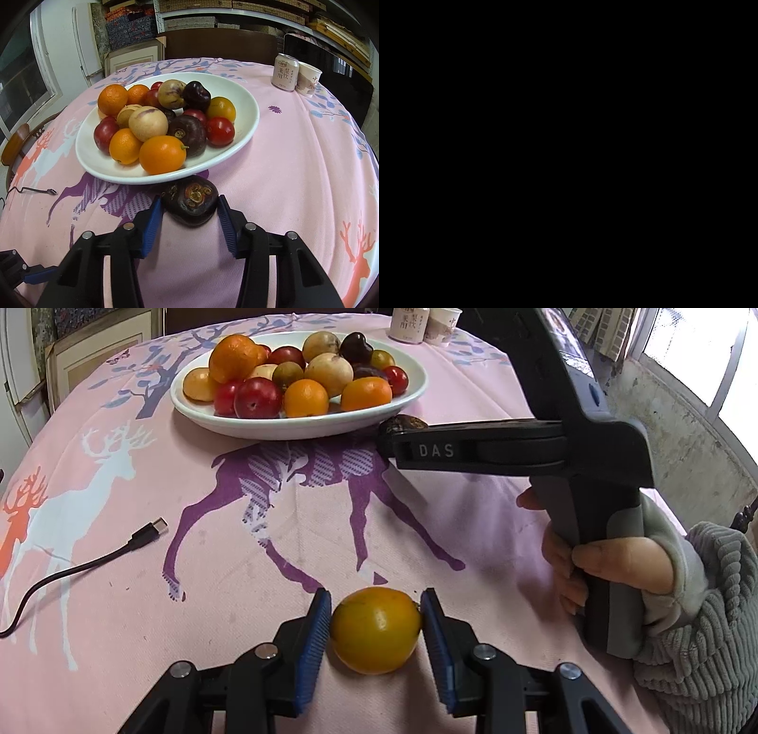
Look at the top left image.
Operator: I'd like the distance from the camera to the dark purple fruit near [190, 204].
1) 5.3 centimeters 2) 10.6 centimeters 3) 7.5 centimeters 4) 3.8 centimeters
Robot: 2
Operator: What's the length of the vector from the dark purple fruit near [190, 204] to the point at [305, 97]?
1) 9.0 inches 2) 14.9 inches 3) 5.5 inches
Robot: 2
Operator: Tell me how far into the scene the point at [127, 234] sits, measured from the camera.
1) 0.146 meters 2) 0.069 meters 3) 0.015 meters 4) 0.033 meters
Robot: 2
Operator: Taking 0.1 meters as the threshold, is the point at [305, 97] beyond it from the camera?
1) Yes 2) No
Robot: 1
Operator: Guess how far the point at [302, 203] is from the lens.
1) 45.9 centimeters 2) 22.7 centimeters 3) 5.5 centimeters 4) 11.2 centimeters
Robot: 4
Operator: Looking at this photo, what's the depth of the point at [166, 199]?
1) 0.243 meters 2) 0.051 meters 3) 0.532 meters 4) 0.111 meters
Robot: 4
